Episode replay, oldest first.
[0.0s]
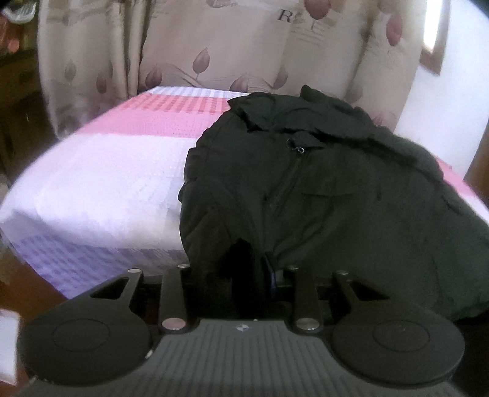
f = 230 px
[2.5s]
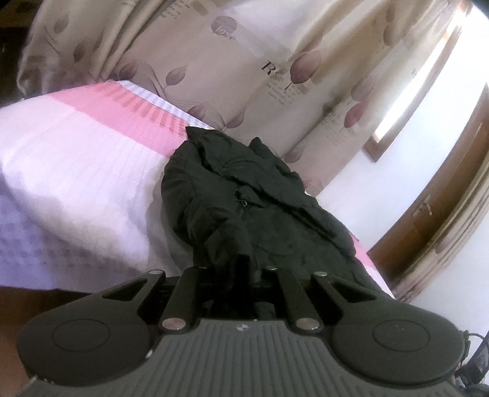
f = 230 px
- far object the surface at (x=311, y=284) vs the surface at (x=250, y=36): surface at (x=250, y=36)
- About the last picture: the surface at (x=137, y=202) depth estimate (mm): 238
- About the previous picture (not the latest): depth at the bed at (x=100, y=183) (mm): 226
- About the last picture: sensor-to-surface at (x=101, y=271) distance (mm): 163
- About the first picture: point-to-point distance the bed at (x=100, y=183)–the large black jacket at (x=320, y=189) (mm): 258
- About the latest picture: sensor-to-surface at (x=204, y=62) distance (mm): 628
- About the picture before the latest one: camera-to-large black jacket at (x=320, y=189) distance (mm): 254
